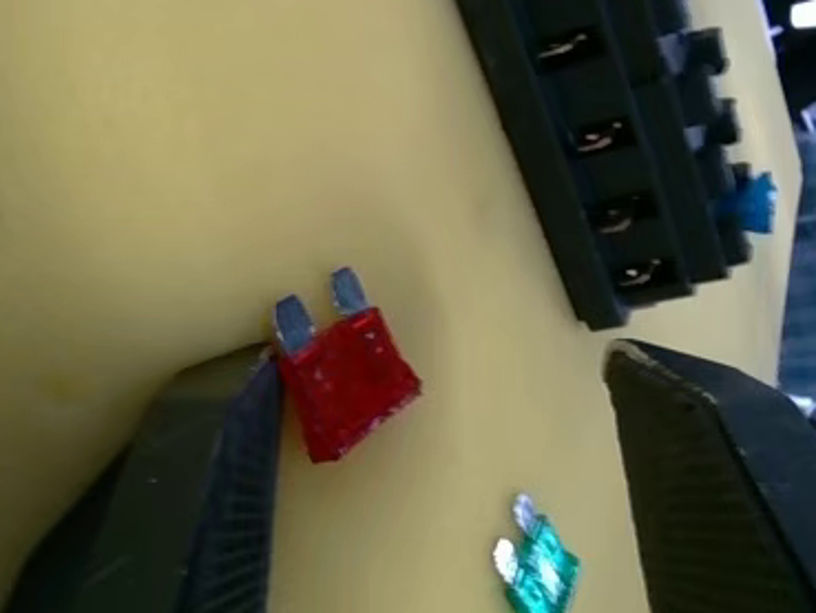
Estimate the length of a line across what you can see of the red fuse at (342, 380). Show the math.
True size ≈ 1.8 cm
Endpoints: (294, 297), (371, 429)
Size in pixels = √((371 - 294)² + (429 - 297)²) = 153 px
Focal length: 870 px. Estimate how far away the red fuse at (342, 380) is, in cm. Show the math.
Distance from the camera = focal length × true size / size in pixels = 870 × 1.8 / 153 = 10.2 cm
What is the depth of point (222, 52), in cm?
10.0
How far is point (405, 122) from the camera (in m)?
0.136
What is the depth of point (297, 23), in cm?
11.3
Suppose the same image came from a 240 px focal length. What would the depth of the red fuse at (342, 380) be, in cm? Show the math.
Distance from the camera = focal length × true size / size in pixels = 240 × 1.8 / 153 = 2.8 cm
